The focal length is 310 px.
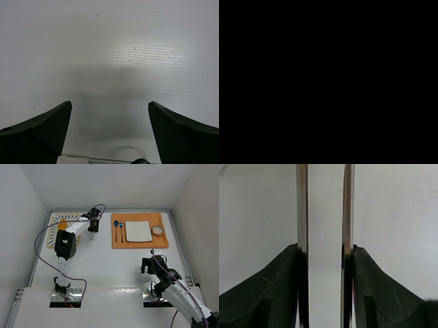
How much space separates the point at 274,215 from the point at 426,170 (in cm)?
10.4

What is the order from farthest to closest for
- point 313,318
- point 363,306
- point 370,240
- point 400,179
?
1. point 313,318
2. point 370,240
3. point 400,179
4. point 363,306

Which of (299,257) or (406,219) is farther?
(406,219)

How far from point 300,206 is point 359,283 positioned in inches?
4.54

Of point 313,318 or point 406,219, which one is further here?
point 313,318

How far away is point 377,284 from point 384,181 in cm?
11.2

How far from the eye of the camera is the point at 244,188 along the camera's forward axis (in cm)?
20.3

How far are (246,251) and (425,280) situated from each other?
0.130m

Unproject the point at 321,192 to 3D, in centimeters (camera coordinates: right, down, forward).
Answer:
(-0.5, -3.5, 19.9)

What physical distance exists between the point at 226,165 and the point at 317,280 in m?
0.101

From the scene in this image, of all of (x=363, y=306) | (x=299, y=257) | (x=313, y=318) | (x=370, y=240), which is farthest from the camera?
(x=313, y=318)

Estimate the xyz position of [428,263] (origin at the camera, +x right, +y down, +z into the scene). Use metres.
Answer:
(0.070, 0.012, 0.217)

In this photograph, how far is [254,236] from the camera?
218 millimetres

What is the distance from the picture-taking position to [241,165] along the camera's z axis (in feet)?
0.643

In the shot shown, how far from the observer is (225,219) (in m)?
0.215

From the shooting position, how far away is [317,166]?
0.192 m

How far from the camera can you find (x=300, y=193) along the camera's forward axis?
20.1cm

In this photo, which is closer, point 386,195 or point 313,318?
point 386,195

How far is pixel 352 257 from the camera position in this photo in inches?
5.20

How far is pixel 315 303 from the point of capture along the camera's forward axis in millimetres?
240

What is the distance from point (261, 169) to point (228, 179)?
0.024m

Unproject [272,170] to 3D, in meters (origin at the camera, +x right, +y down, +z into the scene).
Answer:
(-0.036, -0.048, 0.196)

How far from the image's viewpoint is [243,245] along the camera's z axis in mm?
223
